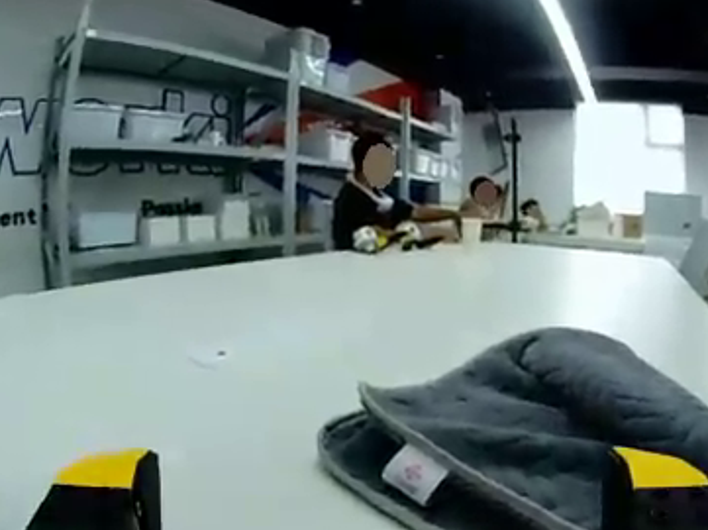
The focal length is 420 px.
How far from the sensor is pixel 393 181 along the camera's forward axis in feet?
13.41

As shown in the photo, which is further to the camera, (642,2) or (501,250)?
(642,2)

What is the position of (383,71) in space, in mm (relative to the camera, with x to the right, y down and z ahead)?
(327, -2311, 4599)

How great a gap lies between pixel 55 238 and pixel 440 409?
2.43m

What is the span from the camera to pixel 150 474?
9.5cm

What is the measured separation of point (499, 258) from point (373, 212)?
3.136 ft

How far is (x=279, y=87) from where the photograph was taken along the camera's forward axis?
2.77m

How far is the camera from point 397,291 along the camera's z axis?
800 mm

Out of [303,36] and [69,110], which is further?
[303,36]

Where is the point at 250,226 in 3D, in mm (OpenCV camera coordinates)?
(-712, -262, 2783)

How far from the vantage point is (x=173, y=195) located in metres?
2.65

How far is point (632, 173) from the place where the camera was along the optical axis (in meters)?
4.81

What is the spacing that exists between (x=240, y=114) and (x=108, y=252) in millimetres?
1566

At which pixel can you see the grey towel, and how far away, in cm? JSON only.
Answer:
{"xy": [587, 432], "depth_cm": 22.6}

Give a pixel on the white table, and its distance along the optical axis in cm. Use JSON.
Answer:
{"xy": [77, 393], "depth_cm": 30.8}

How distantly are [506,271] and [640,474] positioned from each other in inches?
40.90

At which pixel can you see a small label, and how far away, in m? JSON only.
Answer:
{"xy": [414, 476], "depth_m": 0.195}

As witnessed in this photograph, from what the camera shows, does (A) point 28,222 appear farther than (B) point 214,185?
No

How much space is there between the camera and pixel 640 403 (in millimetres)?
203

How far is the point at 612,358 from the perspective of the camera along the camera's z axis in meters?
0.28
